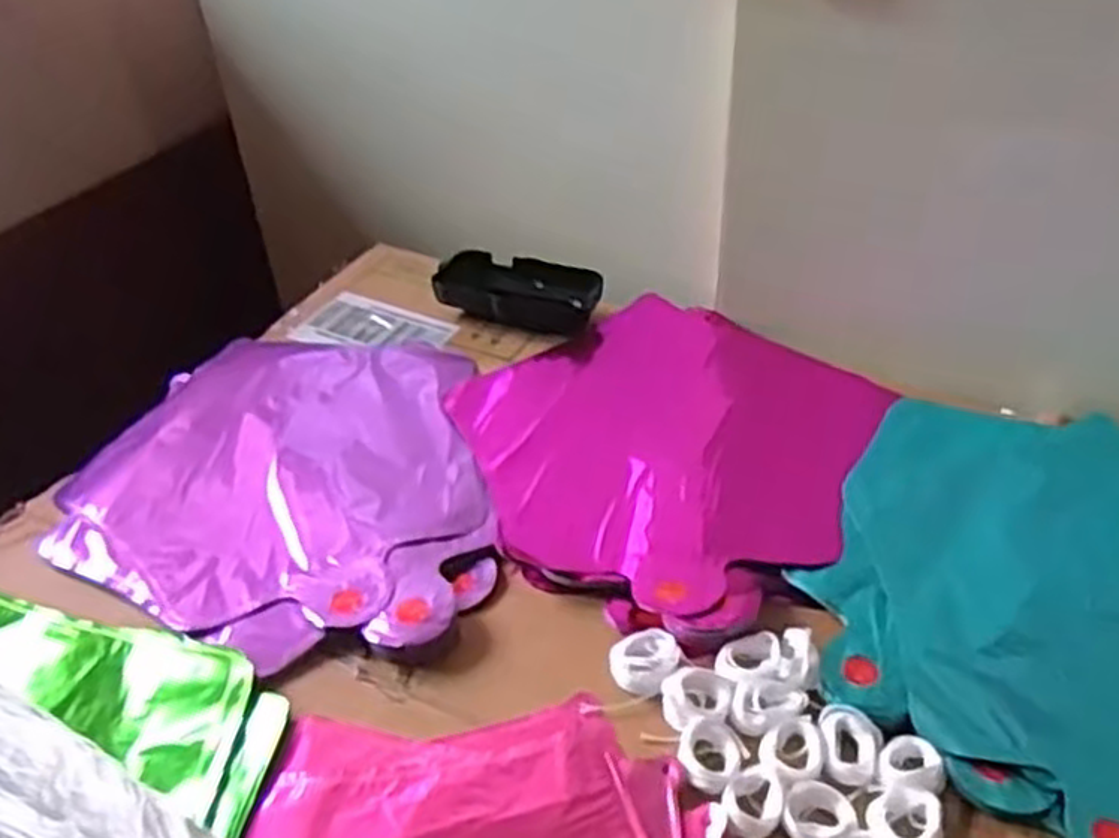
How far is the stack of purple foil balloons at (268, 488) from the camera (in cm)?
57.1
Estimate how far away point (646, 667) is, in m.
0.454
